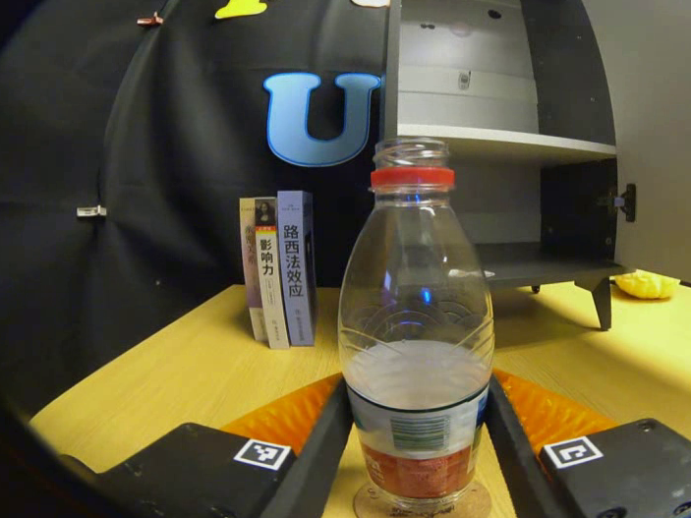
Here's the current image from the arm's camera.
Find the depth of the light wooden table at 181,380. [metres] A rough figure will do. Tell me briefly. In this image, the depth of the light wooden table at 181,380 is roughly 0.36 m.
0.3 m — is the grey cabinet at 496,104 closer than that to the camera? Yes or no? no
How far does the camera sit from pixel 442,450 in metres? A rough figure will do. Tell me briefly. Seen from the camera, pixel 442,450 lies at a depth of 0.11 m.
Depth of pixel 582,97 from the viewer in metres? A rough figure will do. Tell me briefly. Seen from the camera, pixel 582,97 lies at a depth of 0.39 m.
